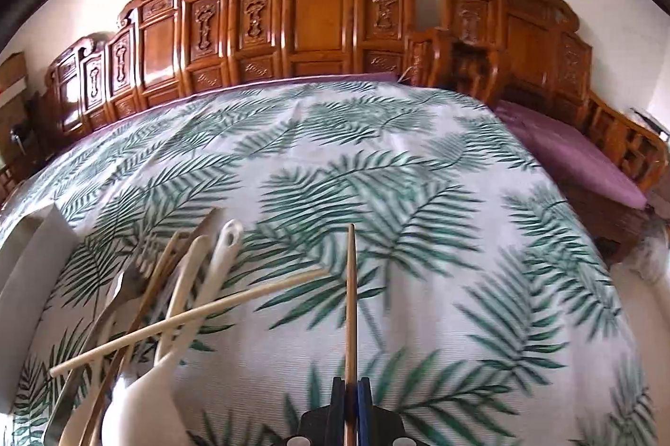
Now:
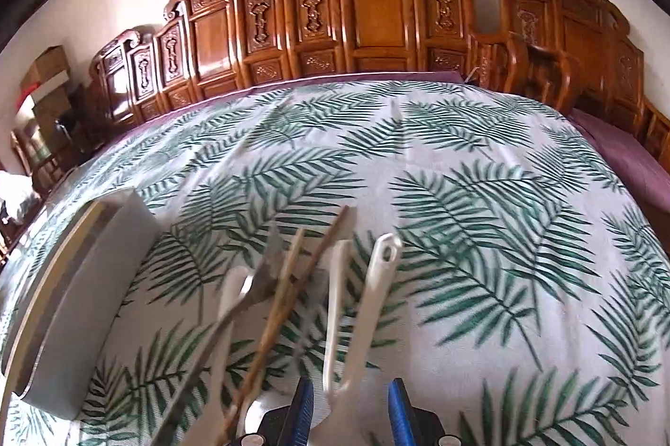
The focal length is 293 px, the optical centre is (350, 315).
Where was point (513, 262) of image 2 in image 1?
[370, 244]
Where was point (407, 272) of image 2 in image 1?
[254, 262]
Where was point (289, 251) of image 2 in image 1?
[163, 252]
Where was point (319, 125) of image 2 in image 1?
[222, 132]
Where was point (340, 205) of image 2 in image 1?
[213, 206]
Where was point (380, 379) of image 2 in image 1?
[213, 361]
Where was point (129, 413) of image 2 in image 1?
[44, 401]
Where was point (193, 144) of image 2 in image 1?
[117, 158]
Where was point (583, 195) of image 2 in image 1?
[481, 174]
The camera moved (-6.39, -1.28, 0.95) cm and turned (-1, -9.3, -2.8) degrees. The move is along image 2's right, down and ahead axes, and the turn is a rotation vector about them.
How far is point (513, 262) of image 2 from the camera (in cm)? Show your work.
Same point in image 1: (370, 244)
Lens distortion: too large to triangulate
Depth by eye ≈ 17.0 cm
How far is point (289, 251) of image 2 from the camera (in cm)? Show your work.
Same point in image 1: (163, 252)
Lens distortion: too large to triangulate
Depth by eye ≈ 18.7 cm
